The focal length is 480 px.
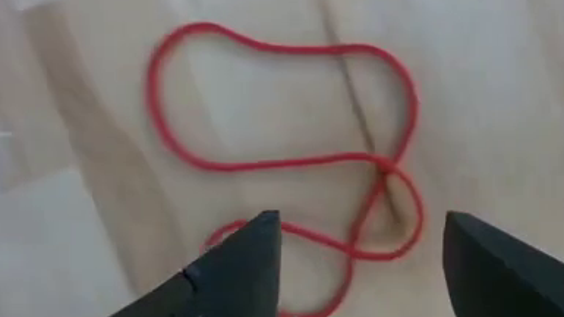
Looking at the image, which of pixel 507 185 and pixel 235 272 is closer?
pixel 235 272

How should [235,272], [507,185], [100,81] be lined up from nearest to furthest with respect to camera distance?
[235,272]
[507,185]
[100,81]

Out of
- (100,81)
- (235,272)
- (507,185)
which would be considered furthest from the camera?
(100,81)

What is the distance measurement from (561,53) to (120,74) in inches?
4.74

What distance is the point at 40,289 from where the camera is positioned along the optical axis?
154 millimetres

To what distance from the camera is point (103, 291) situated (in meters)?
0.150

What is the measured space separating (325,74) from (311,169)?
2.6cm

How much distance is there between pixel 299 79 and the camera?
0.427ft

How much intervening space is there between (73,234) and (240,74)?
0.071 m

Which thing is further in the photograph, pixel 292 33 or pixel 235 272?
pixel 292 33

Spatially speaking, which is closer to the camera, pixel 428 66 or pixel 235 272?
pixel 235 272

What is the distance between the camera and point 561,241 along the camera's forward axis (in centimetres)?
11.9

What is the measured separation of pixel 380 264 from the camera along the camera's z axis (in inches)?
5.13

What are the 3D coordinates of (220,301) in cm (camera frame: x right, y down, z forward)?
(-0.8, 1.9, 6.6)

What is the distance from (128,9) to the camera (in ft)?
0.456

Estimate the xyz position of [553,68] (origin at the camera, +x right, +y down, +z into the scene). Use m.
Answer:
(0.070, -0.023, 0.116)

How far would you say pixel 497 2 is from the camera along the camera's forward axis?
0.117 metres

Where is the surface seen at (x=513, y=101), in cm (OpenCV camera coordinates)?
(6.0, -1.5, 11.9)

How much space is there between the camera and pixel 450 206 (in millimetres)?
125

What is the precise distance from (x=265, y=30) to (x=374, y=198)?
5.5 cm

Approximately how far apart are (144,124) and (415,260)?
0.282 ft

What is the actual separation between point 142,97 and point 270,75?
38mm

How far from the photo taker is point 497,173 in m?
0.121
